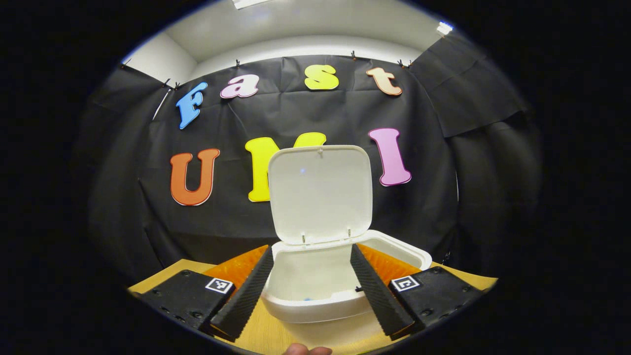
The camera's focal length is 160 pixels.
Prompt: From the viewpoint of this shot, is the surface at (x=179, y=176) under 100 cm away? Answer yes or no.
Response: yes

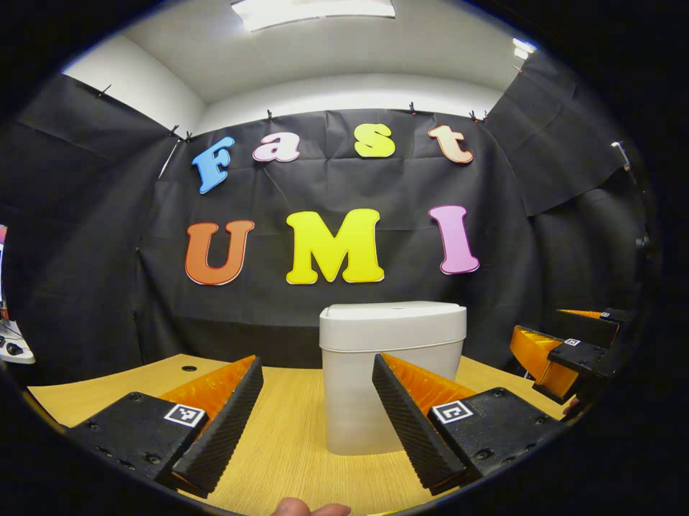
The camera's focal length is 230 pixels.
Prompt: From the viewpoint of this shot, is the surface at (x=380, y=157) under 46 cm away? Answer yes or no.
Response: no

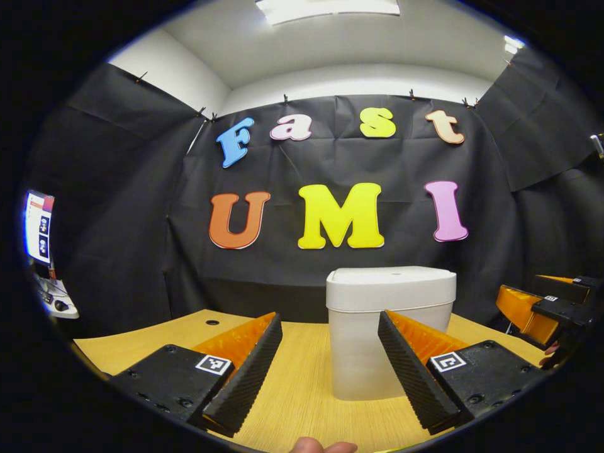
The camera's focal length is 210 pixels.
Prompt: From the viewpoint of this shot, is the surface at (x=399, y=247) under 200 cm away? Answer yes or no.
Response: yes

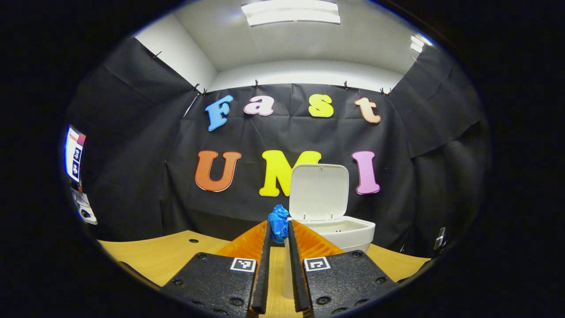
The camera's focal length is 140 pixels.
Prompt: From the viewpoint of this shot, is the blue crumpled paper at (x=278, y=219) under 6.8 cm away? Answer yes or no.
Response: no

